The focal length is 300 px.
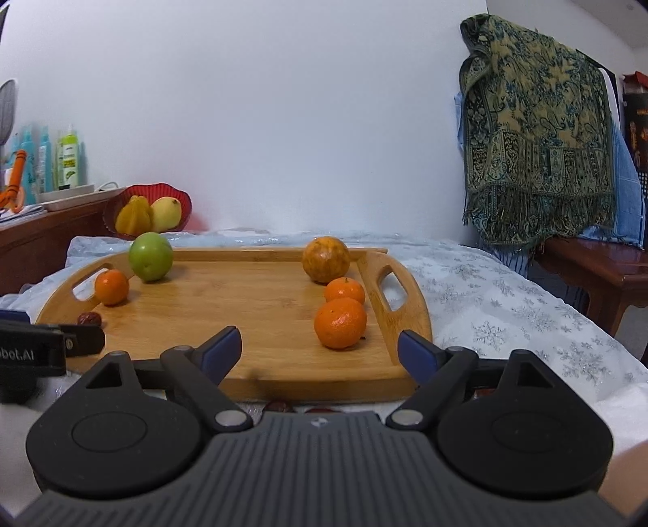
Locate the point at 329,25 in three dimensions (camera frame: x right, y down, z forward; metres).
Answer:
(0.020, -0.610, 0.617)

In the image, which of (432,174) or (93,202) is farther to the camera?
(432,174)

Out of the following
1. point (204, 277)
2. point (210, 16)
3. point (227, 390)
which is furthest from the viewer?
point (210, 16)

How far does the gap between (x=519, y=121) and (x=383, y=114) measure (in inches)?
13.88

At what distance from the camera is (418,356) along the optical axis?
0.355 ft

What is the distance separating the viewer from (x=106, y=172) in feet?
2.348

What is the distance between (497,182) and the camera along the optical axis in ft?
1.920

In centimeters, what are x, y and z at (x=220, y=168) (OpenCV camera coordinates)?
(-26.1, -23.5, 72.9)

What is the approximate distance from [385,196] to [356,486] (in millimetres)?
759

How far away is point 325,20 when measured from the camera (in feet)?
2.005

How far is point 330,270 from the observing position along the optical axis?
0.319 m

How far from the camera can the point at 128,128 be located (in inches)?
26.89

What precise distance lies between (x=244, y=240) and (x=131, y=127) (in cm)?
55.1

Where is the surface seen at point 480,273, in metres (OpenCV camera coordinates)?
(0.243, 0.022, 0.416)

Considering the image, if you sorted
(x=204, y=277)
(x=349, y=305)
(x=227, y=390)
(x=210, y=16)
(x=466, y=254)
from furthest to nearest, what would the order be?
(x=210, y=16), (x=466, y=254), (x=204, y=277), (x=349, y=305), (x=227, y=390)

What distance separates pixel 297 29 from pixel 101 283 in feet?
2.434

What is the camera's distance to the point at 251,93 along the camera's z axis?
26.47 inches

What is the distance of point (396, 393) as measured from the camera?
174 millimetres

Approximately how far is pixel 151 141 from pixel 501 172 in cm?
90.0

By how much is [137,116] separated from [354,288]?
0.813 metres

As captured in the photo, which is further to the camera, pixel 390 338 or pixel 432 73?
pixel 432 73

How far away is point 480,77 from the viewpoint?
591 mm

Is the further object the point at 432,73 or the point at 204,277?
the point at 432,73
